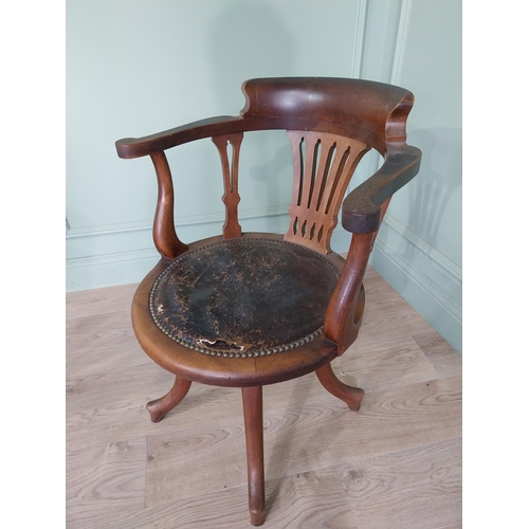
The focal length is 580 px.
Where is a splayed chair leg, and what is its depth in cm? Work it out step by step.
Location: (254, 452)
Edges: (252, 387), (257, 525)
Size in the image = √((257 − 252)² + (525 − 387)²) = 138 px
Actual size ≈ 27.1 cm
Depth = focal length × actual size / size in the image = 580 × 27.1 / 138 = 113.9 cm
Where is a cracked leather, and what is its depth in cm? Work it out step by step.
Location: (243, 297)
Edges: (150, 306), (334, 285)
Size in the image = √((334 − 150)² + (306 − 285)²) = 185 px
Actual size ≈ 35.6 cm
Depth = focal length × actual size / size in the image = 580 × 35.6 / 185 = 111.6 cm
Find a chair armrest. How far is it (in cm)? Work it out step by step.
Location: (364, 240)
Edges: (336, 352), (396, 145)
Size in the image = √((396 − 336)² + (352 − 145)²) = 216 px
Actual size ≈ 35.2 cm
Depth = focal length × actual size / size in the image = 580 × 35.2 / 216 = 94.5 cm
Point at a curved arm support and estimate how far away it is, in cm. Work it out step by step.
Location: (178, 135)
Edges: (116, 150), (242, 120)
Size in the image = √((242 − 116)² + (150 − 120)²) = 130 px
Actual size ≈ 25.7 cm
Depth = focal length × actual size / size in the image = 580 × 25.7 / 130 = 114.7 cm
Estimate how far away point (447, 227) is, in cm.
152.5
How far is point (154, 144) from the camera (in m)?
1.121
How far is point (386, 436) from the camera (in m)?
1.349
